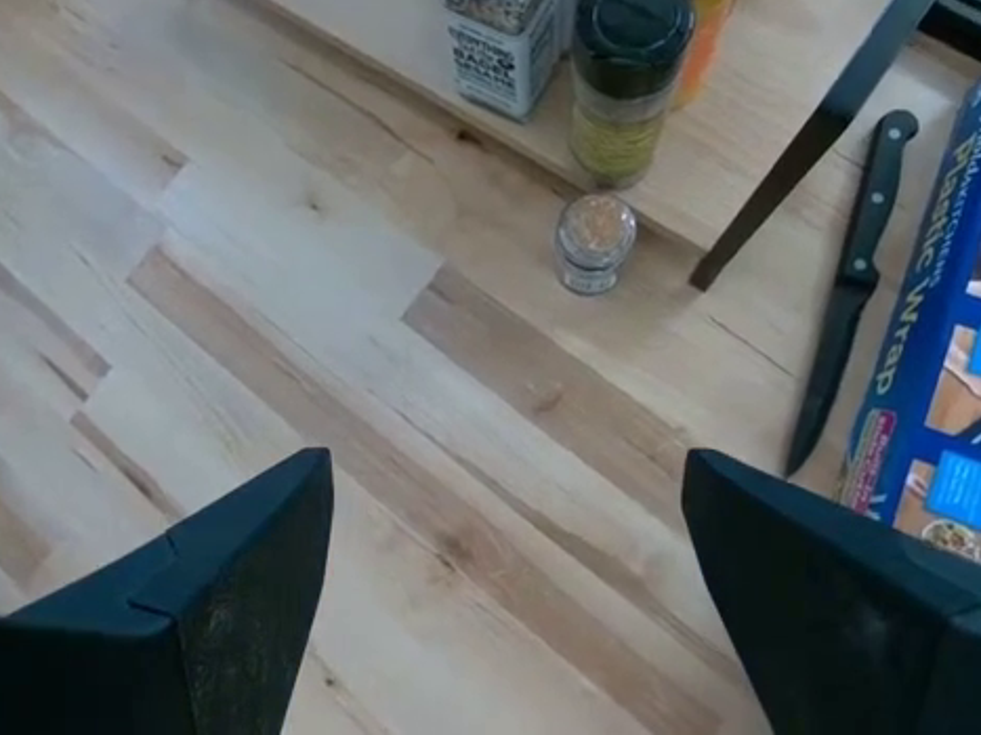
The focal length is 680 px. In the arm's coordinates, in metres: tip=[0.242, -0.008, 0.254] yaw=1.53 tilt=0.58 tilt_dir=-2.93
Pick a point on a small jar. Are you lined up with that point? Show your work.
Small jar: pixel (637, 17)
Going straight down, the gripper lands at: (545, 489)
Offset right in the image: about 0.041 m
Offset up in the image: about 0.171 m
Image right, in the arm's axes = (cos(yaw), sin(yaw)) = (cos(1.53), sin(1.53)) = (0.041, 0.999)
Image up, in the arm's axes = (-sin(yaw), cos(yaw)) = (-0.999, 0.041)
Move = offset right * image right + offset up * image up = 0.041 * (0.041, 0.999) + 0.171 * (-0.999, 0.041) = (-0.169, 0.048) m
Goal = tip + move = (0.242, -0.008) + (-0.169, 0.048) = (0.073, 0.040) m
Length of the move = sqrt((-0.169)^2 + 0.048^2) = 0.176 m
Lined up (within 0.02 m)? 0.176 >= 0.02, so no
